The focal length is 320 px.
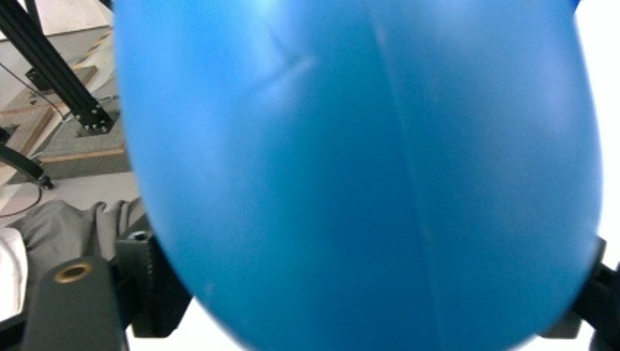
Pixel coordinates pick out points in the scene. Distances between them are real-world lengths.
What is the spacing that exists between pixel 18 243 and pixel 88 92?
4.402 feet

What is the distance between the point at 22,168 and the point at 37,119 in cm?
60.5

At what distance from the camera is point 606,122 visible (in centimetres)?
22.2

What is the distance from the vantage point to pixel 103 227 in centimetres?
35.5

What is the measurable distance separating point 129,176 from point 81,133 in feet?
1.483

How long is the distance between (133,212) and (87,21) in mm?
3002

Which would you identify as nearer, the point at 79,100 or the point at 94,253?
the point at 94,253

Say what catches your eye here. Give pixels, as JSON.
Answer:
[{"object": "bottle", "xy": [366, 168]}]

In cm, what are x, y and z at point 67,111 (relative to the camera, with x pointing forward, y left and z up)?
(165.5, 126.8, 33.2)

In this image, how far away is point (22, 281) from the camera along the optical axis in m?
0.298

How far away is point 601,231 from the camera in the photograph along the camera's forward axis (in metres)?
0.171

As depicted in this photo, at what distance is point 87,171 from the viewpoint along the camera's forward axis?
1.330m

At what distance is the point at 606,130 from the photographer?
0.216m

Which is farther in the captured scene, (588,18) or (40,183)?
(40,183)

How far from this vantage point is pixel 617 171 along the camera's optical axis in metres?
0.194

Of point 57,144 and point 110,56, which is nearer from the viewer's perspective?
point 57,144

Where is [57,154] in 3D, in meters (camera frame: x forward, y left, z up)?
(1.402, 1.120, 0.092)

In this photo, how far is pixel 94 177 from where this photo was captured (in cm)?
129.9
